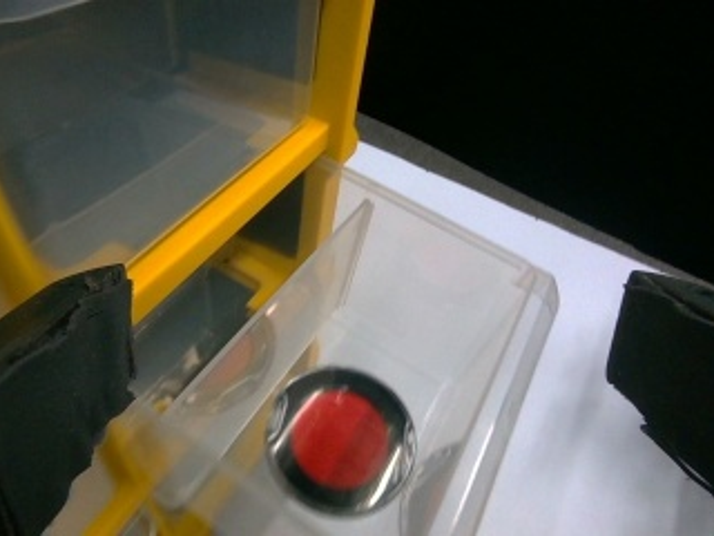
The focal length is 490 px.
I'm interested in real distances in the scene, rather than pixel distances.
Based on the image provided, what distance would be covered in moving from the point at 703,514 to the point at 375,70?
4.953ft

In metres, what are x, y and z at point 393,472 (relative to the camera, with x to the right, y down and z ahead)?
(0.014, 0.080, 0.190)

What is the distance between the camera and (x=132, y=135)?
0.367ft

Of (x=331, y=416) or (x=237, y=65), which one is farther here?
(x=331, y=416)

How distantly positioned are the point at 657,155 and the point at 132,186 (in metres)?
1.519

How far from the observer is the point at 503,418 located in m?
0.139

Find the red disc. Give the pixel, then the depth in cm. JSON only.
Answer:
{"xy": [340, 438], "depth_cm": 19.6}

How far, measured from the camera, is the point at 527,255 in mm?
485

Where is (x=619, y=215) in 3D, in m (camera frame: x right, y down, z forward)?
(0.778, -0.156, 1.490)

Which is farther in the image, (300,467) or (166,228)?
(300,467)

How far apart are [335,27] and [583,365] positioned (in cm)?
34.5

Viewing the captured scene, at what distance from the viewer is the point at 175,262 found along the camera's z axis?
0.434 feet

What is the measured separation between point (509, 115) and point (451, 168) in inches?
9.55

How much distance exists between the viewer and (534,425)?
359 millimetres

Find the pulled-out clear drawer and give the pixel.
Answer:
(431, 336)

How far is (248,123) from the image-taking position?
5.94 inches

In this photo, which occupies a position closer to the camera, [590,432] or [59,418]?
[59,418]

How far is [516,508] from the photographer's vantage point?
0.317 metres

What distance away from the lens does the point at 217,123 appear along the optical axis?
0.138m
